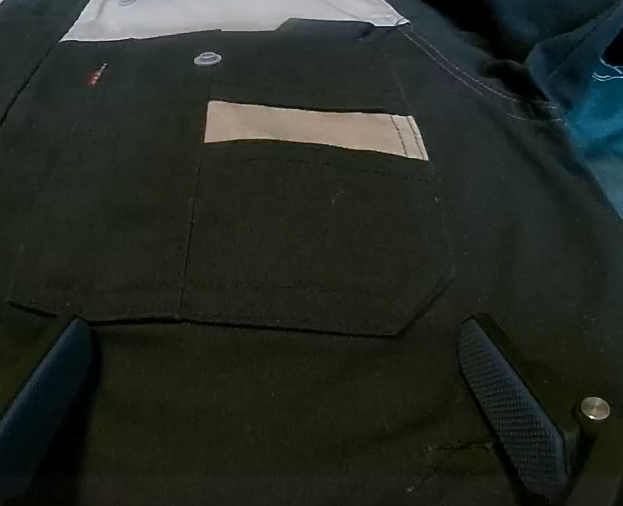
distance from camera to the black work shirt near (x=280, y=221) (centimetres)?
The black work shirt near (x=280, y=221) sits about 11.6 centimetres away.

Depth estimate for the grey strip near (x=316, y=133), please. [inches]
About 5.3 inches from the camera.

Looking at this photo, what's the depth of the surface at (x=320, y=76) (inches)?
The surface at (x=320, y=76) sits about 6.0 inches away.

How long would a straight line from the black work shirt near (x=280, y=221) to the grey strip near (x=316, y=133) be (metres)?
About 0.036 metres apart.

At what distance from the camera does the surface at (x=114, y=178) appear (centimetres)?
I'd estimate 12.2 centimetres.

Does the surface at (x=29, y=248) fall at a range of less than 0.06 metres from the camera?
nope

